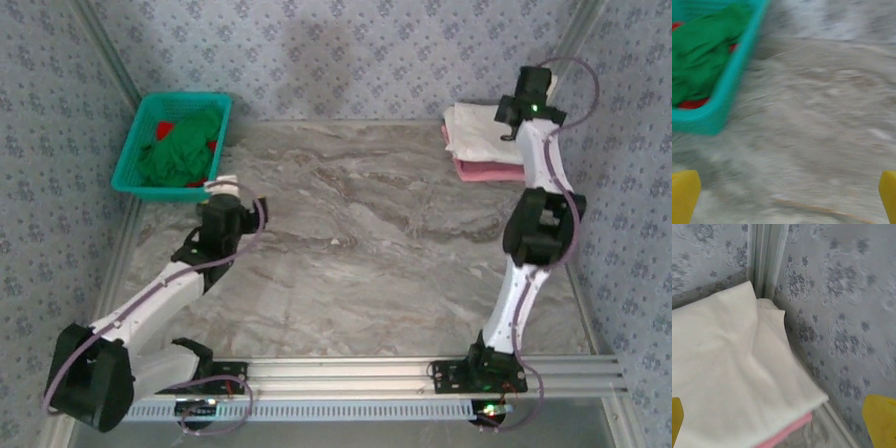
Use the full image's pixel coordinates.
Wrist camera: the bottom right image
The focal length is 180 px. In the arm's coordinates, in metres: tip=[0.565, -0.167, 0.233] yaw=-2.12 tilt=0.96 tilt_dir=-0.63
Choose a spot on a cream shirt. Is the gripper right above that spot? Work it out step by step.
Cream shirt: at (710, 378)
Going straight down, the gripper lands at: (760, 423)
Offset right in the image ~ -0.063 m
Offset up in the image ~ 0.053 m
Image right, in the arm's axes = (cos(yaw), sin(yaw)) = (cos(-2.12), sin(-2.12)) = (-0.522, -0.853)
Image up, in the arm's axes = (-sin(yaw), cos(yaw)) = (0.853, -0.522)
Move = offset right * image right + offset up * image up = -0.063 * (-0.522, -0.853) + 0.053 * (0.853, -0.522) = (0.078, 0.026) m
Target = tip + move = (0.565, -0.167) + (0.078, 0.026) = (0.643, -0.141) m
Length of the move = sqrt(0.078**2 + 0.026**2) = 0.082 m
Lined up (within 0.02 m)? 0.082 >= 0.02, so no
